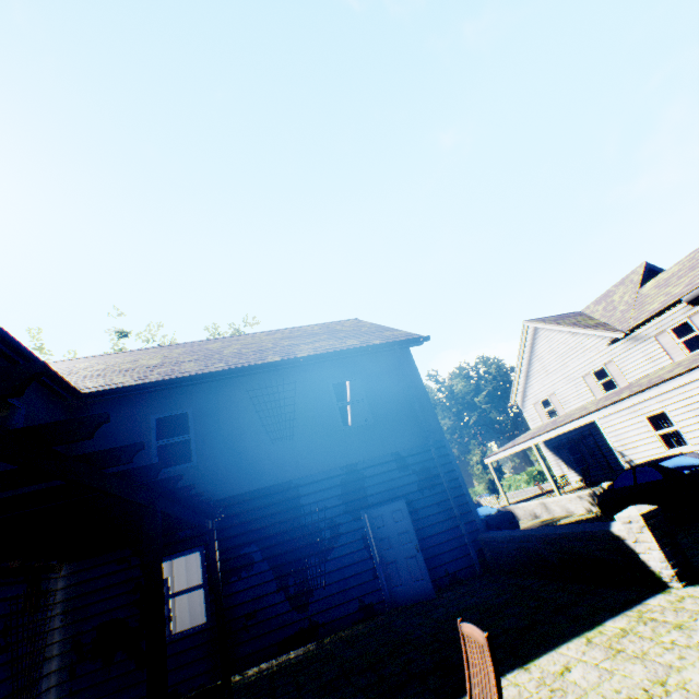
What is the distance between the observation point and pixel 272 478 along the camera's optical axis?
930 centimetres

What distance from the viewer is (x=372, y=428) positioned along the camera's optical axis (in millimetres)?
10492

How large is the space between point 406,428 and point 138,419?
7.57m

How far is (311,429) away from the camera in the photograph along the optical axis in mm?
10133

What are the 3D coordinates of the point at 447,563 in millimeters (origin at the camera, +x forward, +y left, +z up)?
(9078, -2539, -5546)

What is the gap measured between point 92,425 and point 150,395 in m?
8.27

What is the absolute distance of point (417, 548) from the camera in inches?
337

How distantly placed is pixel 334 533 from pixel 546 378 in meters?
21.9

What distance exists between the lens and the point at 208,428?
9.62 m

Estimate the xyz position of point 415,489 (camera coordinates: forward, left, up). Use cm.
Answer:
(984, -186, -395)

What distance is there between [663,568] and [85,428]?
7.34m

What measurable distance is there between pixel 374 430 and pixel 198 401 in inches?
203

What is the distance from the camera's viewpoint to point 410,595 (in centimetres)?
834

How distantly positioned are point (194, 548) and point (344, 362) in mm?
6374

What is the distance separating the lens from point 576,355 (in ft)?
74.1

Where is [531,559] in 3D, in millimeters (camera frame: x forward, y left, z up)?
(7676, -3994, -4617)

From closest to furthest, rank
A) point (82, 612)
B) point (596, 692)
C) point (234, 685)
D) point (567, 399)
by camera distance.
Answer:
point (596, 692) → point (234, 685) → point (82, 612) → point (567, 399)

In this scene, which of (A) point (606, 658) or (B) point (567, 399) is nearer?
(A) point (606, 658)

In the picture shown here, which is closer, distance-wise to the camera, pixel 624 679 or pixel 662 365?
pixel 624 679

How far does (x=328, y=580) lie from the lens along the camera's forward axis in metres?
8.41

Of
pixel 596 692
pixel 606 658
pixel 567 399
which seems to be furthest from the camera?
pixel 567 399

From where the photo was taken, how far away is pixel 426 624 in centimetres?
664

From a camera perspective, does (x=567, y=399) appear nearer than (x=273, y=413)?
No
